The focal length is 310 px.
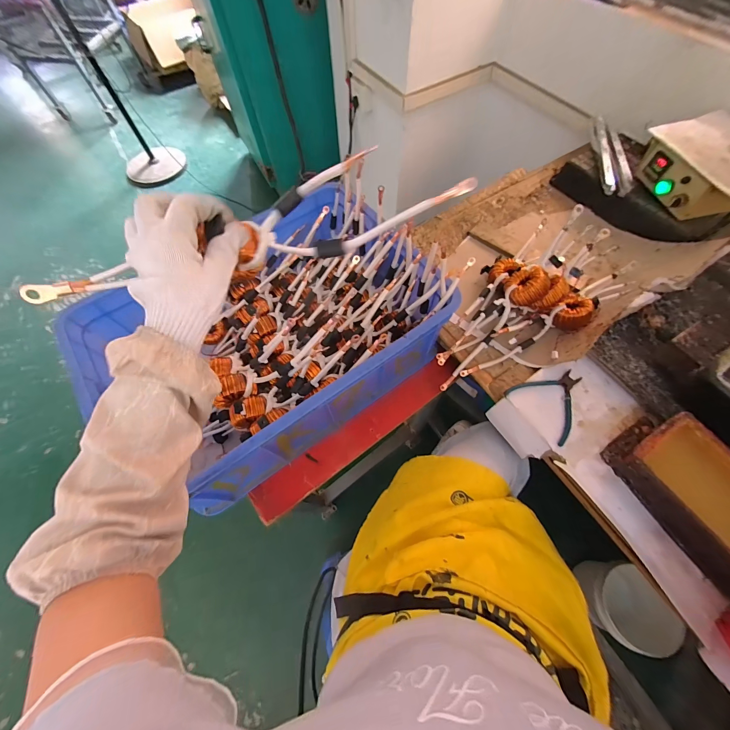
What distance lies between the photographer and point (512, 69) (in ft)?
3.553

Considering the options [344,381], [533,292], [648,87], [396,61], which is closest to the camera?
[344,381]

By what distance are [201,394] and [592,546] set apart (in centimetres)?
119.9

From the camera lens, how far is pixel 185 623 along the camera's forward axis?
1.107m

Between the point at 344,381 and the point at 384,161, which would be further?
the point at 384,161

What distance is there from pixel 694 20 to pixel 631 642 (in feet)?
5.259

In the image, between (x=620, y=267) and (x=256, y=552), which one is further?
(x=256, y=552)

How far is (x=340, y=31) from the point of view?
1.083 meters

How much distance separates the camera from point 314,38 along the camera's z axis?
4.845 ft

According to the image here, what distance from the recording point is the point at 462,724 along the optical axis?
0.174 m

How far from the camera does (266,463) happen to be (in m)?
0.562

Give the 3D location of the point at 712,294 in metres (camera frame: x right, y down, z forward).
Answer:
(0.752, -0.152, 0.663)

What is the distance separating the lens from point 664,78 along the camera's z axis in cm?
77.8

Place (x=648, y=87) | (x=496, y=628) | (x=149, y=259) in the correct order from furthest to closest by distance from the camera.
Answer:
1. (x=648, y=87)
2. (x=496, y=628)
3. (x=149, y=259)

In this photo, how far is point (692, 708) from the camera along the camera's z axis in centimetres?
80.5

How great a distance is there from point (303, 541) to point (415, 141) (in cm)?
152.7

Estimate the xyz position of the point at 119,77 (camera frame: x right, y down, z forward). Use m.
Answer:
(-1.487, -1.745, 1.861)

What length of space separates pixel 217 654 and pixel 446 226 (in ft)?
5.010

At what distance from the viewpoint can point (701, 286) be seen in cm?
66.6

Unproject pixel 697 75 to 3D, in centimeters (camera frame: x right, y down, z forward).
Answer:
(79.7, -69.5, 73.6)

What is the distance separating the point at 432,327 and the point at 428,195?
3.328ft

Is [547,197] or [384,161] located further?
[384,161]

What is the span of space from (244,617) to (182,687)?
1146mm
